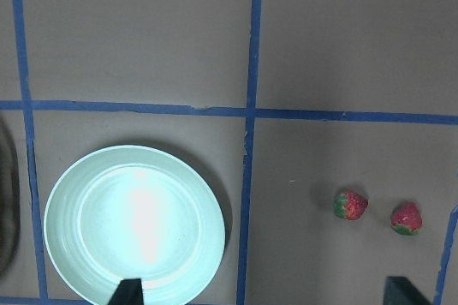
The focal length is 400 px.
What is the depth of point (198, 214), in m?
0.446
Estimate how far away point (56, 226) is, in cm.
44.1
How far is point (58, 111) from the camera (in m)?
0.427
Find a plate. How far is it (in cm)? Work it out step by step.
Location: (134, 229)
Edge pixels: (44, 213), (224, 244)
Size in the image = √((224 − 44)² + (244 − 213)²) = 183 px
Physical size ≈ 19.8 cm
Distance from the camera = focal length × physical size ÷ size in the image = 400 × 19.8 ÷ 183 = 43.3 cm
